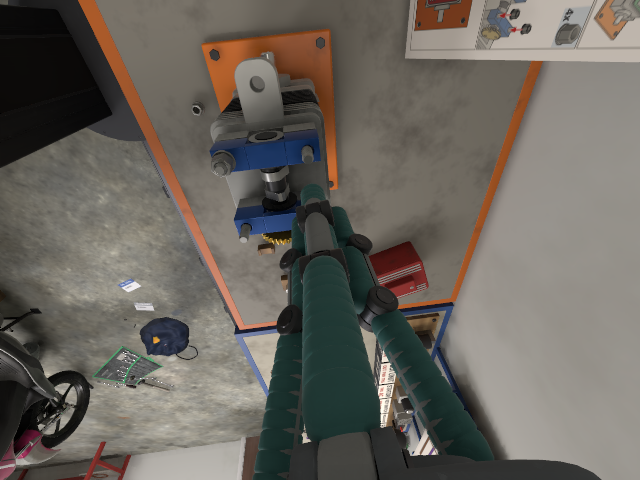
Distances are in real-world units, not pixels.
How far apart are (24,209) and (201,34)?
63.03 inches

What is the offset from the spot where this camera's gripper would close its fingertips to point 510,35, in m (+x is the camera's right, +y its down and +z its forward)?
(0.185, -0.184, 0.080)

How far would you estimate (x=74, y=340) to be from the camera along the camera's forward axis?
1929 millimetres

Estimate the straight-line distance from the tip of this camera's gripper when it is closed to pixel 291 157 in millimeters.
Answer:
58

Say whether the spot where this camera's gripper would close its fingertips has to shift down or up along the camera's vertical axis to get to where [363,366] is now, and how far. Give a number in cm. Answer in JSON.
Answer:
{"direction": "down", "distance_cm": 4.0}

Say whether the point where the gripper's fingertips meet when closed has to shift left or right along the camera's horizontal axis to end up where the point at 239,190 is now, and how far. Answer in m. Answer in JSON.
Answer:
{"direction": "left", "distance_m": 0.076}

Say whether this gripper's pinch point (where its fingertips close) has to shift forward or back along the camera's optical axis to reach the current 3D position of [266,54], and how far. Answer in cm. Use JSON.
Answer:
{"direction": "forward", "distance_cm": 13.2}

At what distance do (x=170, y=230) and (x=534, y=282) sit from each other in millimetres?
1527

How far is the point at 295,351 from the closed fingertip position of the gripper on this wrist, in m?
0.088

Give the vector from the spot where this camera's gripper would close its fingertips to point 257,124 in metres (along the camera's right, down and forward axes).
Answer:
(-0.051, -0.082, 0.044)

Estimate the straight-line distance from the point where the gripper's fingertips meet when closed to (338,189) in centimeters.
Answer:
30.6

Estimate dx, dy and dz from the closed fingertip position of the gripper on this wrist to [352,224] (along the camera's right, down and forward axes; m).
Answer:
(0.065, -0.017, 0.345)

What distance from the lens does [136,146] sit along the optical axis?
114.8cm

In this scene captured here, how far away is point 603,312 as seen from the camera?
0.341 m

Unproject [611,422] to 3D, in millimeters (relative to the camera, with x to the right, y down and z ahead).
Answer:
(384, 240, 349)

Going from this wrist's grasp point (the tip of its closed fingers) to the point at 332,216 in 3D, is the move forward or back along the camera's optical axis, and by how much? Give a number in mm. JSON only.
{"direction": "back", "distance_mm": 42}

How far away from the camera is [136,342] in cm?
201.2

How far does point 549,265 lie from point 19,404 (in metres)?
2.614

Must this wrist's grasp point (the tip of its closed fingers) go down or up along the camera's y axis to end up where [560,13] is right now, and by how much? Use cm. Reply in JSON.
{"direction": "up", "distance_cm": 17.8}

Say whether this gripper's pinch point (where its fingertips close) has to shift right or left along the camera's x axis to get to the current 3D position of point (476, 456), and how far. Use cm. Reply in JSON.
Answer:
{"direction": "right", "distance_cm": 4.8}
